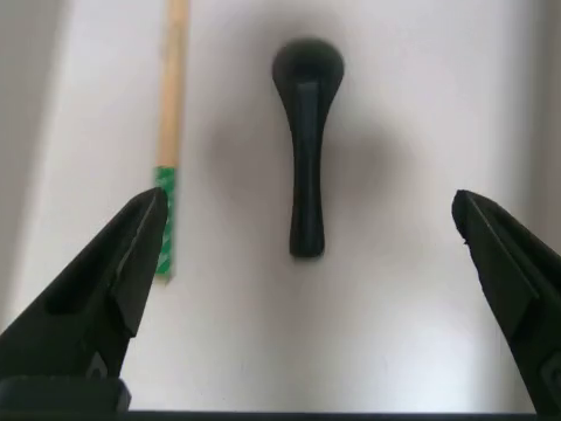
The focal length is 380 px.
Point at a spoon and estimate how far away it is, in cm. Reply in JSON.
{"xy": [306, 152], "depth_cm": 23.7}
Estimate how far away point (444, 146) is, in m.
0.248
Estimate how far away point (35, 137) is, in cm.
25.3
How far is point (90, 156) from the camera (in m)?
0.258
